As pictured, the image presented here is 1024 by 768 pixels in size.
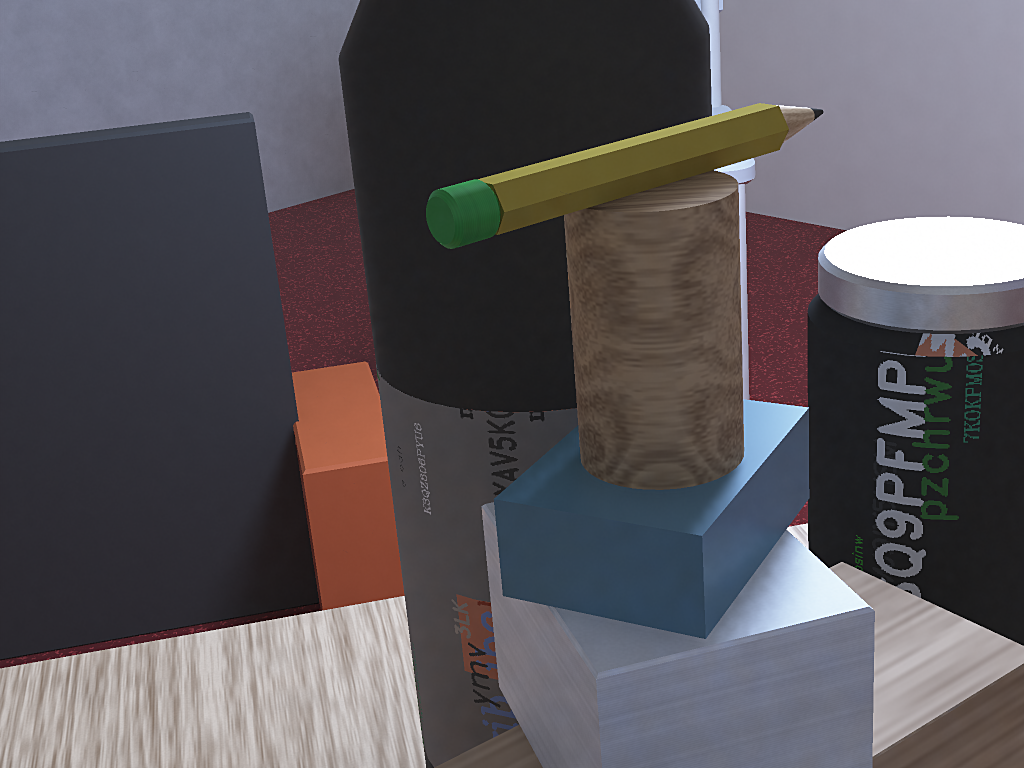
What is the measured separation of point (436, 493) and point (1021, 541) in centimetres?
20.2

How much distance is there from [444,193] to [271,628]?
1.151 feet

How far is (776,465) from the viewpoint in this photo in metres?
0.284

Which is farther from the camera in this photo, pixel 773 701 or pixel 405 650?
pixel 405 650

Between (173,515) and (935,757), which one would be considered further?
(173,515)

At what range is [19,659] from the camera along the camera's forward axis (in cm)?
178.2

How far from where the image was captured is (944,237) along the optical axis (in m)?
0.463

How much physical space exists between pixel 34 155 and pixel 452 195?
145.5 cm

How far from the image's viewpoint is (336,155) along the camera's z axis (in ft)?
12.507

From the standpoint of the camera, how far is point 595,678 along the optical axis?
25.2 cm

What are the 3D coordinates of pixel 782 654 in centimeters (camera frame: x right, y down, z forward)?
(4.9, 4.9, 26.2)

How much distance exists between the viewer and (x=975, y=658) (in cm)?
33.2

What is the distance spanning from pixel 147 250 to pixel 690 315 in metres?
1.459

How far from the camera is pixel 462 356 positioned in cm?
33.1

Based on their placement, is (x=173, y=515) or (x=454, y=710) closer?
(x=454, y=710)

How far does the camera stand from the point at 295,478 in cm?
177.8

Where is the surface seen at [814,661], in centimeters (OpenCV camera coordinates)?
(5.6, 5.1, 26.5)
